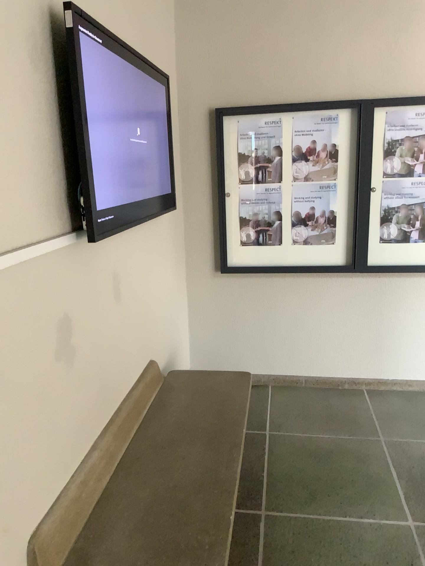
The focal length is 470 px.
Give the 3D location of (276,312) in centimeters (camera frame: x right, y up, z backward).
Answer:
(48, -26, -346)

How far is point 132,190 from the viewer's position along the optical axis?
79.2 inches

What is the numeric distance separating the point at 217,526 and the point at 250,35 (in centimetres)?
282

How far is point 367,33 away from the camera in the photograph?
9.66 ft

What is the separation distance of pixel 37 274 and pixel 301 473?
1.82 meters

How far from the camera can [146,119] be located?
2.22 meters

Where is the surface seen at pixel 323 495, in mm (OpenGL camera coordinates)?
(553, -1083, -2338)

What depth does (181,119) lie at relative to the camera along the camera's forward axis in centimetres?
325

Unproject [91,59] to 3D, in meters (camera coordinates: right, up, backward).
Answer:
(-0.42, 0.75, -1.63)

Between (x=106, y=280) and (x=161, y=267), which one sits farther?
(x=161, y=267)

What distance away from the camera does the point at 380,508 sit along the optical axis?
2246 mm

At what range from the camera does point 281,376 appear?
3551 mm

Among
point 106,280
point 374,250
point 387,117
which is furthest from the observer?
point 374,250

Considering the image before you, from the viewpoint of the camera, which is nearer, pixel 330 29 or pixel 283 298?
pixel 330 29

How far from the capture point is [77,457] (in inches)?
66.7

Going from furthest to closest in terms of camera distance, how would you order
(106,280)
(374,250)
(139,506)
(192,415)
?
(374,250), (192,415), (106,280), (139,506)

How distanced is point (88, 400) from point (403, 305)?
2388 mm

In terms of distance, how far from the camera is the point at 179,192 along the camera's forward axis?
11.0 ft

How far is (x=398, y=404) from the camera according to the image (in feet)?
10.4

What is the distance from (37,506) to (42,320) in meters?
0.56

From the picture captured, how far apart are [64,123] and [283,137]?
1.98 meters

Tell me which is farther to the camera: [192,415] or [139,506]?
[192,415]

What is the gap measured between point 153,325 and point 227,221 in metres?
1.05
